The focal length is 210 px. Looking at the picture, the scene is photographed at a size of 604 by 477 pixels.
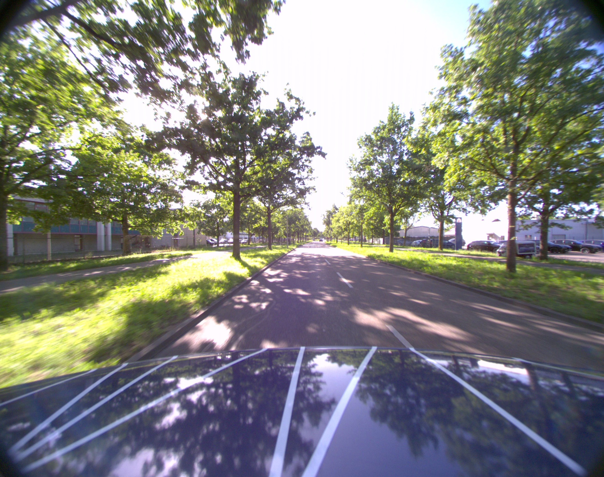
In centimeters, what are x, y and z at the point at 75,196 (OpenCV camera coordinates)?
(-1657, -322, 1541)

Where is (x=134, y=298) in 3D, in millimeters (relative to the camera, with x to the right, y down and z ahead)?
(-4732, 1609, 5958)

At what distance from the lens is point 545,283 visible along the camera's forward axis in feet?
23.3

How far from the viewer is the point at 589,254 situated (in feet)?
80.0

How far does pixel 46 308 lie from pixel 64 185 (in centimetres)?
1356

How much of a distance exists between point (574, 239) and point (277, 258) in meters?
49.0

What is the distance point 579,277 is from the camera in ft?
25.3

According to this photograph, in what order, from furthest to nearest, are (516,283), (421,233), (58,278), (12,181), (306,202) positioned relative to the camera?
(421,233) > (306,202) > (12,181) > (58,278) > (516,283)

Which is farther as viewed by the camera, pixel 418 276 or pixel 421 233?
pixel 421 233

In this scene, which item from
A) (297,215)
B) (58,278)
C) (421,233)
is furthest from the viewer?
(421,233)

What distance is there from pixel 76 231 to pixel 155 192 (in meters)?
23.1

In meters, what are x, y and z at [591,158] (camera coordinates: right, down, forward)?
(9.43, -2.68, 6.94)

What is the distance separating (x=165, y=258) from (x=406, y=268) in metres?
16.0

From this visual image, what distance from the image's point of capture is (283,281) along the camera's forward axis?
8.54 metres

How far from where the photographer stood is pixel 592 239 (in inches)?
1237

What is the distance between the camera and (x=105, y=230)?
33.0 metres

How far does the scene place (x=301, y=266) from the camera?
12.8m

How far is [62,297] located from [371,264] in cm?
1366

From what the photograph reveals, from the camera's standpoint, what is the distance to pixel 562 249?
25.9 meters

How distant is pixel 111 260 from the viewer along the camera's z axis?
14.3 m

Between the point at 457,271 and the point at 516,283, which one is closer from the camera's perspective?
the point at 516,283

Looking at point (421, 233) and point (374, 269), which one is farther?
point (421, 233)

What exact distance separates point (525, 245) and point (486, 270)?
49.0 ft
